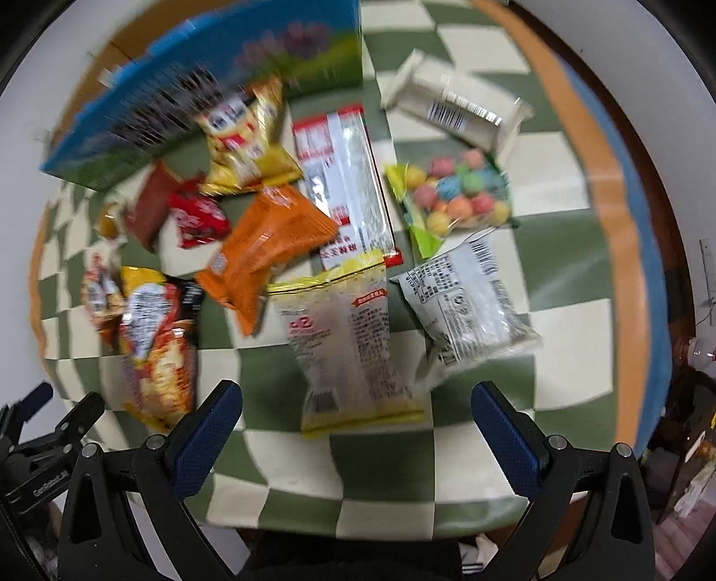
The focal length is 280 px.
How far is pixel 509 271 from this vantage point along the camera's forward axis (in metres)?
0.17

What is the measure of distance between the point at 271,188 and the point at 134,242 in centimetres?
16.9

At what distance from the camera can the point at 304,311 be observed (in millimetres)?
191

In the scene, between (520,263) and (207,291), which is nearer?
(520,263)

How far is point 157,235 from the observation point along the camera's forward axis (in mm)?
213

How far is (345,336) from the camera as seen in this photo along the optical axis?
0.588 feet

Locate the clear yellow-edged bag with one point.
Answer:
(349, 349)

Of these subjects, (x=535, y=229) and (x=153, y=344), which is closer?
(x=535, y=229)

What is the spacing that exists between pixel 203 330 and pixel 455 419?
0.21 meters

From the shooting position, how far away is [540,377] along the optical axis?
0.16 metres

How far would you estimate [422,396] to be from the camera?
0.17 metres

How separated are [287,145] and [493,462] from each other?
0.939 feet

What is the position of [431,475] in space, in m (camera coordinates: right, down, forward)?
(0.056, 0.129, 0.171)

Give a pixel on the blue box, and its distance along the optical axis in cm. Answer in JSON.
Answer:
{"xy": [224, 90], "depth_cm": 15.1}

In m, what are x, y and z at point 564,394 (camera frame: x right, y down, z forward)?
(0.154, 0.069, 0.153)

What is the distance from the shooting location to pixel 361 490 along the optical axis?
0.18 meters

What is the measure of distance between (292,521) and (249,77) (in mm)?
364

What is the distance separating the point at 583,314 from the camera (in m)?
0.15
